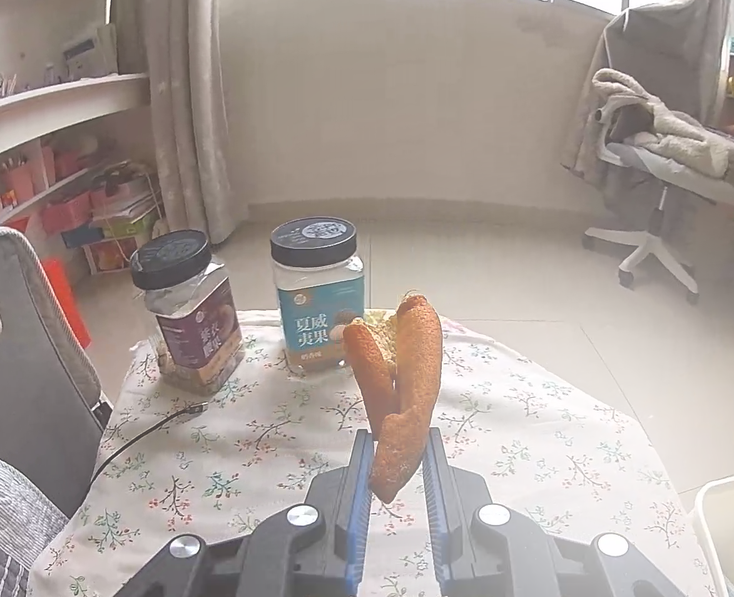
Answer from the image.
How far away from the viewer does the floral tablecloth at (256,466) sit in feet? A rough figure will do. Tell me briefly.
Looks like 1 foot.
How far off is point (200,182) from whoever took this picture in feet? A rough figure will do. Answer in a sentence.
Its depth is about 4 feet.
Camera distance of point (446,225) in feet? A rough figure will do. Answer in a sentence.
It's roughly 5 feet from the lens.
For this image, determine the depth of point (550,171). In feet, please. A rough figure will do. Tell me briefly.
5 feet from the camera.
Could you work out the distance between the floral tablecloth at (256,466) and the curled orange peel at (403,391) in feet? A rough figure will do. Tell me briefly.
Just about 1 foot.
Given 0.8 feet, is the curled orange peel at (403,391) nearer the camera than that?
yes
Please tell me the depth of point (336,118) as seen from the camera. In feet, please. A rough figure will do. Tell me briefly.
5 feet.
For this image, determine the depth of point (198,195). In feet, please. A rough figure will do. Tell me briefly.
Around 4 feet.
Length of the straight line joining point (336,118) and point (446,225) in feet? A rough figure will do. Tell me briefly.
roughly 2 feet
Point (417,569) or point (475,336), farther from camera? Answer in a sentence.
I'd go with point (475,336).
